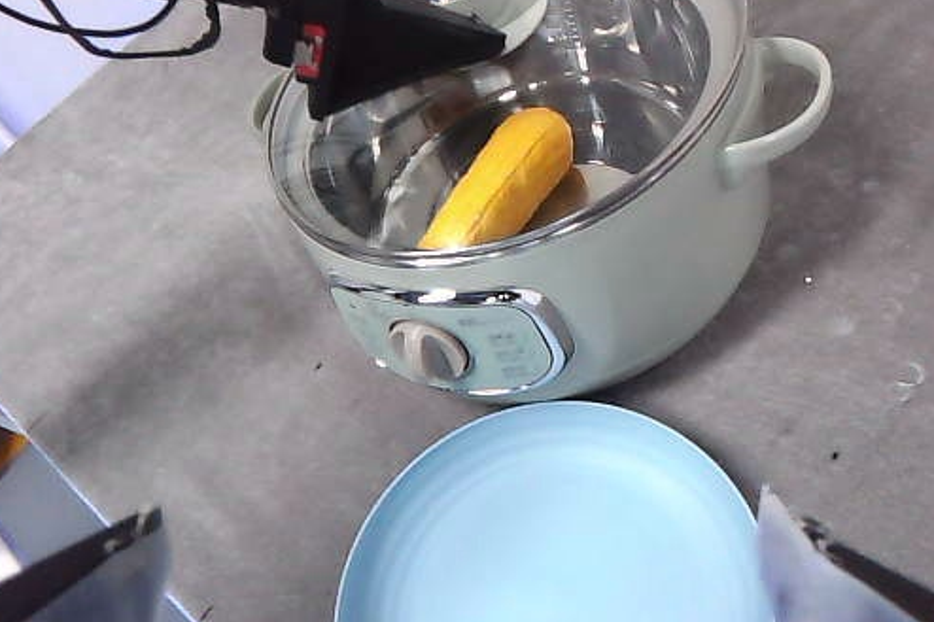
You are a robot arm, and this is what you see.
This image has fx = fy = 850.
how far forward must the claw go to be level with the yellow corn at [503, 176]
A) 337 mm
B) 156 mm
A) 337 mm
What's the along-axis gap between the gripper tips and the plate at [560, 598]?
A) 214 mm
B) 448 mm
A) 214 mm
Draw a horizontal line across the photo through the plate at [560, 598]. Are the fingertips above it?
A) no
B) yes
B) yes
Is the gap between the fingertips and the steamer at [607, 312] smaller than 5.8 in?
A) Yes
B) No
B) No
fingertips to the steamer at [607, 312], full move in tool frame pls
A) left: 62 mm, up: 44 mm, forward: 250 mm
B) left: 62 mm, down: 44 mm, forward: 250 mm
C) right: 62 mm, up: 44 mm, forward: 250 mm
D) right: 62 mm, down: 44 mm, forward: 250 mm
D) right: 62 mm, down: 44 mm, forward: 250 mm
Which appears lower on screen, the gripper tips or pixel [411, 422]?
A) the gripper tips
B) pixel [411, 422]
A) the gripper tips
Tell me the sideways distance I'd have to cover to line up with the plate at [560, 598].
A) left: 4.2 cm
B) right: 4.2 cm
B) right: 4.2 cm
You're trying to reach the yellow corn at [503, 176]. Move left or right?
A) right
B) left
A) right
